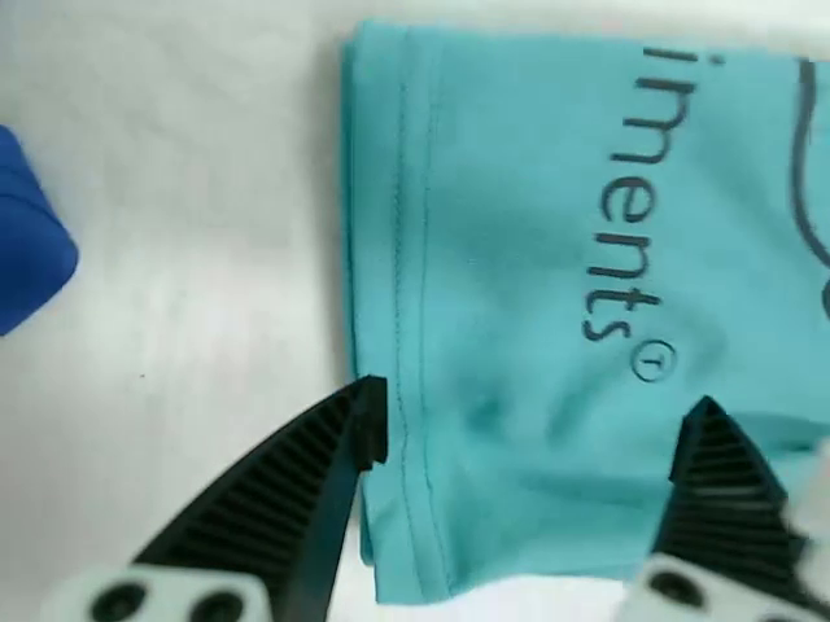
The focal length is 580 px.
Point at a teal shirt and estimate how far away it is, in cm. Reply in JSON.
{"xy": [519, 258], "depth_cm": 14.9}
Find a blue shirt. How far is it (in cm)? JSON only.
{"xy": [26, 258], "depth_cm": 12.7}
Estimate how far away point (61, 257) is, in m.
0.13
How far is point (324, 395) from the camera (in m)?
0.16
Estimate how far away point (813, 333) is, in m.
0.15
